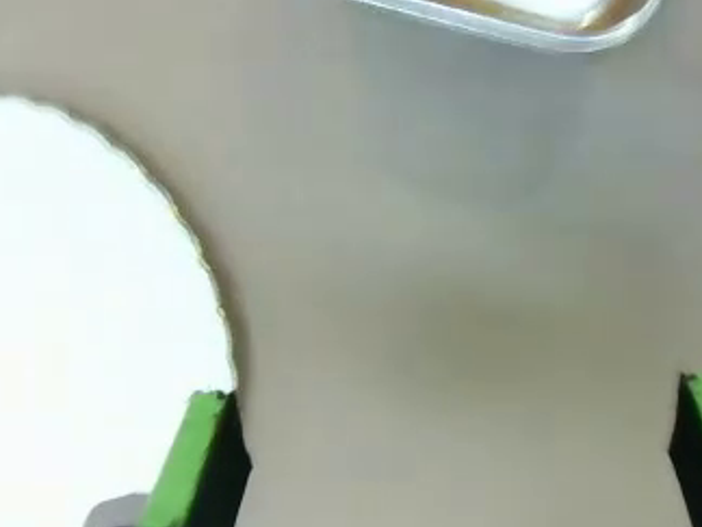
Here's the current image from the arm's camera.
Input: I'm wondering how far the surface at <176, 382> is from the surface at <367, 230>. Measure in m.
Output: 0.098 metres
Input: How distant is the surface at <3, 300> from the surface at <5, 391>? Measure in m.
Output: 0.043 metres
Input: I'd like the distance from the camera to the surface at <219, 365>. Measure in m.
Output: 0.295 metres
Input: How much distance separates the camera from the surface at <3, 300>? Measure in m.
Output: 0.322 metres
